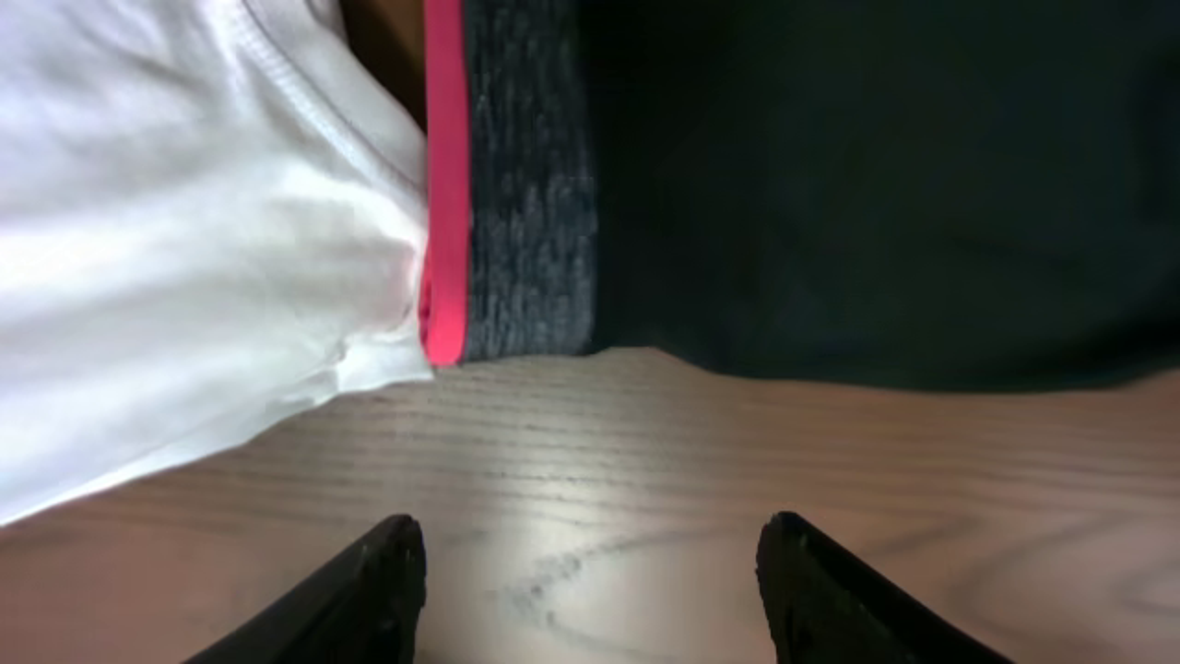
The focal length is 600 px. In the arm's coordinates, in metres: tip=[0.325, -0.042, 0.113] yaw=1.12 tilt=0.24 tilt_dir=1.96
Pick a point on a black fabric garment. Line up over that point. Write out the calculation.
Black fabric garment: pixel (887, 166)
Spot straight below the gripper: (541, 359)
Gap right in the image: about 0.126 m
Gap up in the image: about 0.058 m
Image right, in the arm's axes = (cos(yaw), sin(yaw)) = (cos(1.12), sin(1.12)) = (0.436, 0.900)
Image up, in the arm's axes = (-sin(yaw), cos(yaw)) = (-0.900, 0.436)
Move = gap right * image right + gap up * image up = 0.126 * (0.436, 0.900) + 0.058 * (-0.900, 0.436) = (0.003, 0.139) m
New position = tip + move = (0.325, -0.042) + (0.003, 0.139) = (0.328, 0.097) m
Length of the move = sqrt(0.003^2 + 0.139^2) = 0.139 m
Lined up before the move (within 0.02 m)? 0.139 >= 0.02, so no
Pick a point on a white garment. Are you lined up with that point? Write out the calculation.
White garment: pixel (214, 154)
Spot straight below the gripper: (541, 359)
Gap right in the image: about -0.079 m
Gap up in the image: about 0.061 m
Image right, in the arm's axes = (cos(yaw), sin(yaw)) = (cos(1.12), sin(1.12)) = (0.436, 0.900)
Image up, in the arm's axes = (-sin(yaw), cos(yaw)) = (-0.900, 0.436)
Move = gap right * image right + gap up * image up = -0.079 * (0.436, 0.900) + 0.061 * (-0.900, 0.436) = (-0.089, -0.045) m
New position = tip + move = (0.325, -0.042) + (-0.089, -0.045) = (0.236, -0.087) m
Length of the move = sqrt((-0.089)^2 + (-0.045)^2) = 0.100 m
Lined up (within 0.02 m)? 0.100 >= 0.02, so no
